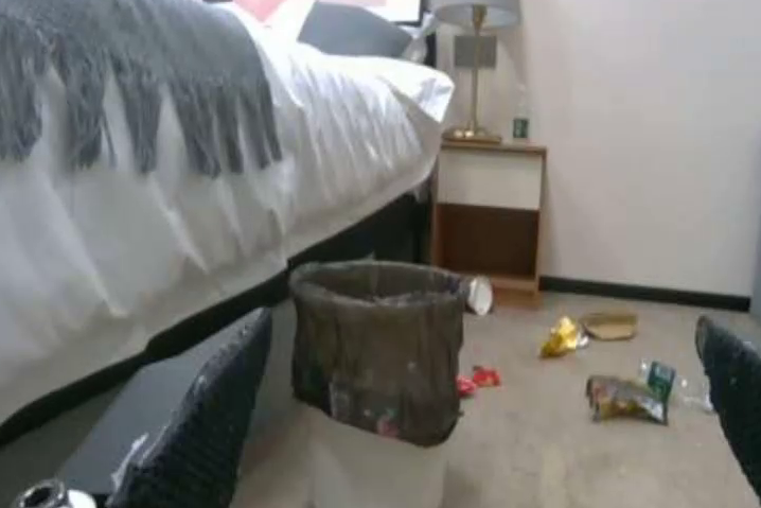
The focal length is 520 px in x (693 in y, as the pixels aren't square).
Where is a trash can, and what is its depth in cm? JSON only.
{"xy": [378, 325], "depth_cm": 60.3}
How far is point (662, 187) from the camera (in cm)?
186.2
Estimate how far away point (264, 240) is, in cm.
74.8
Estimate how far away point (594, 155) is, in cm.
188.8
